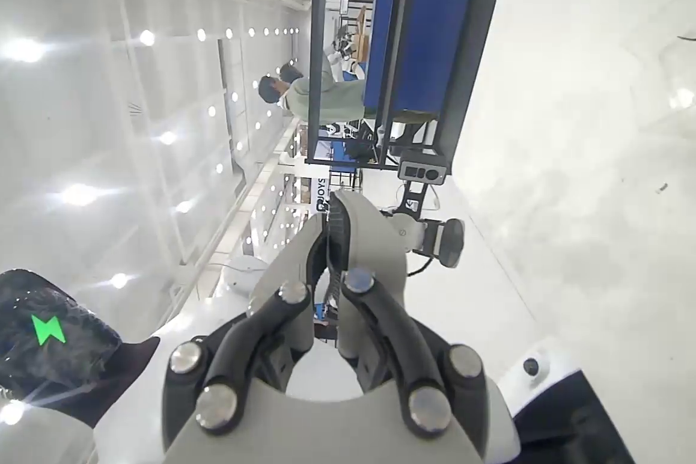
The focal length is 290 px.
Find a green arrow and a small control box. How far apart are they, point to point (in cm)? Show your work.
Green arrow: pixel (45, 330), depth ≈ 39.4 cm
Small control box: pixel (419, 166), depth ≈ 40.2 cm
Offset across the image ≈ 59.8 cm
Depth offset = 40.2 − 39.4 = 0.8 cm
Straight-line distance = √(offset across the image² + depth offset²) = √(59.8² + 0.8²) = 59.8 cm
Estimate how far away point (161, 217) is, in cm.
446.7
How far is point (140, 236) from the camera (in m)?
4.129
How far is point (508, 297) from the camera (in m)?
1.429
